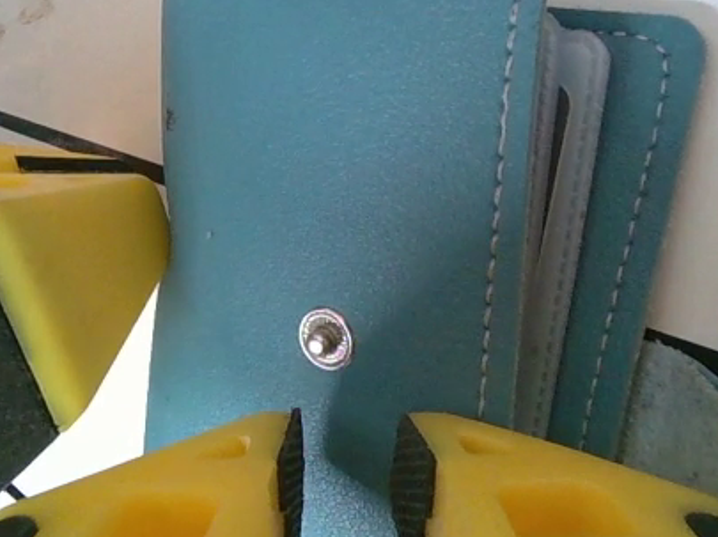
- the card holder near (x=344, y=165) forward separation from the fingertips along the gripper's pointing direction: 1.7 centimetres
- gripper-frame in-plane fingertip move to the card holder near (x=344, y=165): 0.2 centimetres to the left / 3.3 centimetres up
